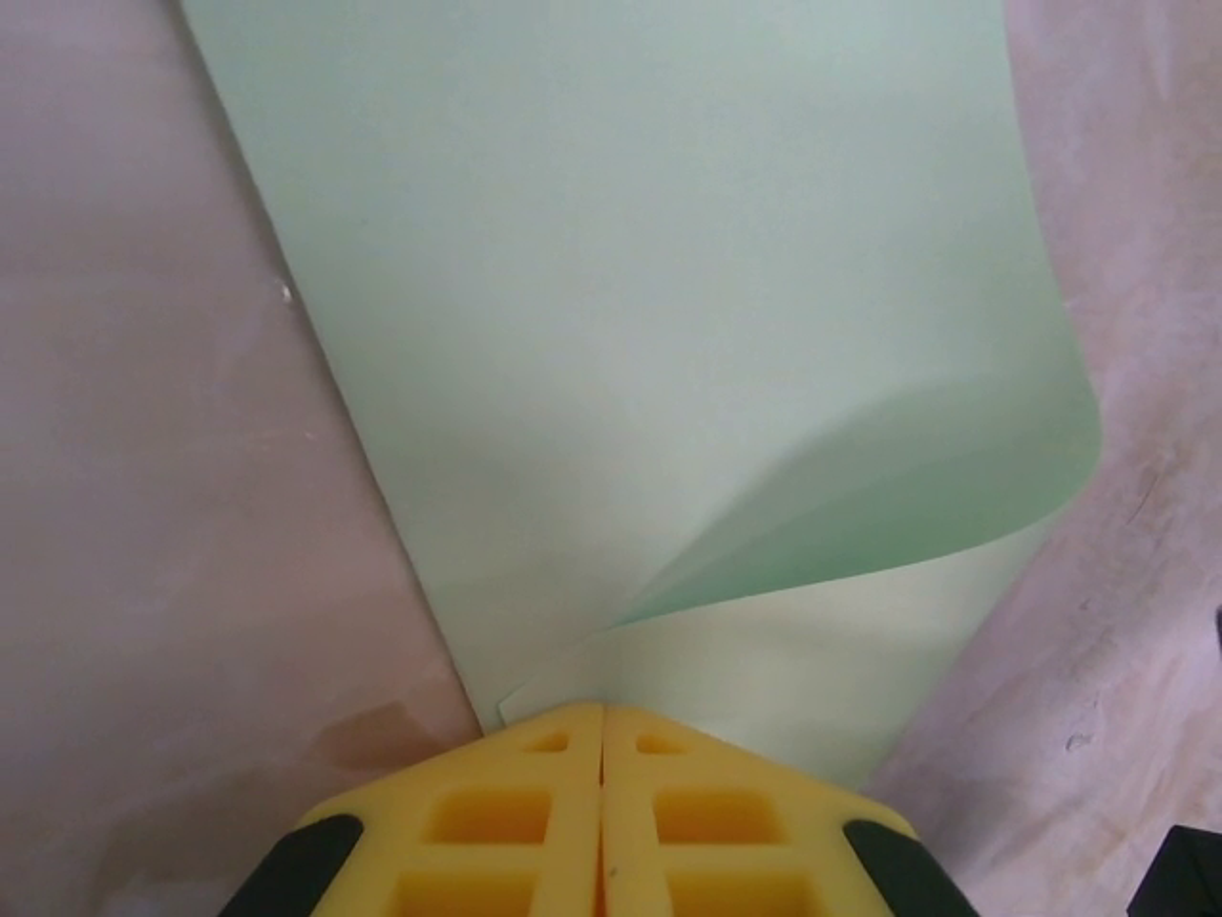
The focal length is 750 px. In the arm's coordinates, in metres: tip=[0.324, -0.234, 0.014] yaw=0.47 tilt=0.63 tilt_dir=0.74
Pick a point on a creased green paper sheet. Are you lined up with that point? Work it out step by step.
Creased green paper sheet: pixel (676, 285)
Going straight down, the gripper lands at: (598, 733)
Gap right in the image: about 0.010 m
Gap up in the image: about 0.054 m
Image right, in the arm's axes = (cos(yaw), sin(yaw)) = (cos(0.47), sin(0.47)) = (0.892, 0.453)
Image up, in the arm's axes = (-sin(yaw), cos(yaw)) = (-0.453, 0.892)
Move = gap right * image right + gap up * image up = 0.010 * (0.892, 0.453) + 0.054 * (-0.453, 0.892) = (-0.016, 0.053) m
Target = tip + move = (0.324, -0.234) + (-0.016, 0.053) = (0.308, -0.181) m
Length of the move = sqrt((-0.016)^2 + 0.053^2) = 0.055 m
Lined up (within 0.02 m)? 0.055 >= 0.02, so no
